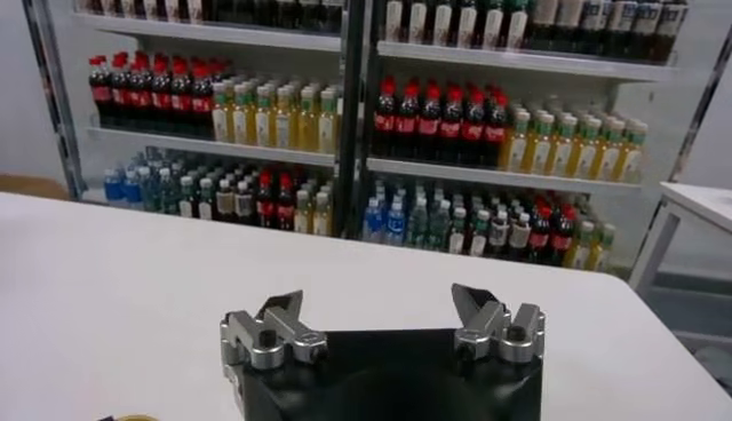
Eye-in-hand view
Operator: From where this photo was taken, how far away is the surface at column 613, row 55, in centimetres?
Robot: ~112 cm.
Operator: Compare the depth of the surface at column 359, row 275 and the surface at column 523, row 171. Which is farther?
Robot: The surface at column 523, row 171.
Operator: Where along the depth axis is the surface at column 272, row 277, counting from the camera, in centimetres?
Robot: ~46 cm.
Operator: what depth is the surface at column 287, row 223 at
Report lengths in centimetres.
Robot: ~138 cm.
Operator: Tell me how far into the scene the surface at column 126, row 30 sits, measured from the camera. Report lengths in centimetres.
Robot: ~118 cm.
